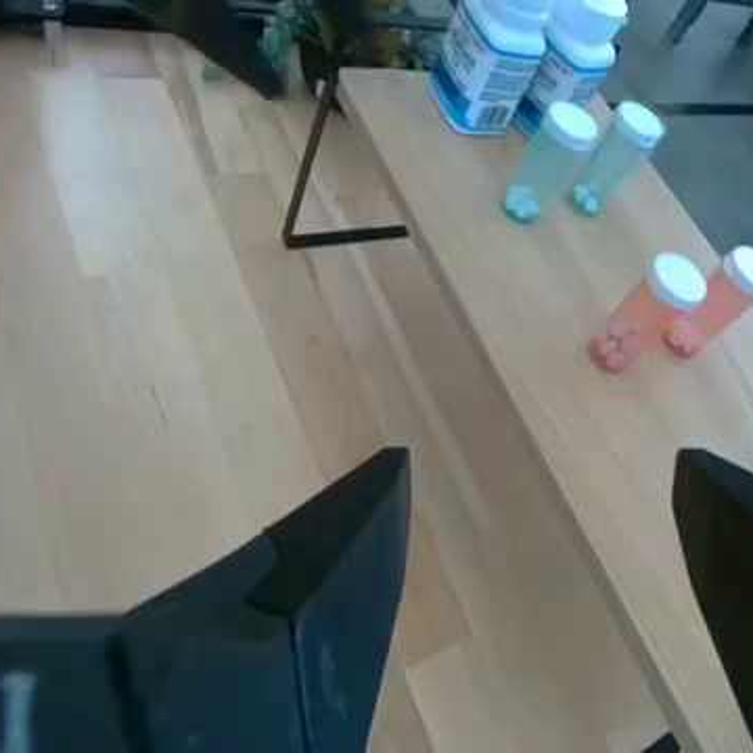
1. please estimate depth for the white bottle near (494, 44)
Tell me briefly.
Roughly 34.5 cm from the viewpoint.
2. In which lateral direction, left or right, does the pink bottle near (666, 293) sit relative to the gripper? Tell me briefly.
I'd say right.
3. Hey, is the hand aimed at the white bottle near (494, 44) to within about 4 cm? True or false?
false
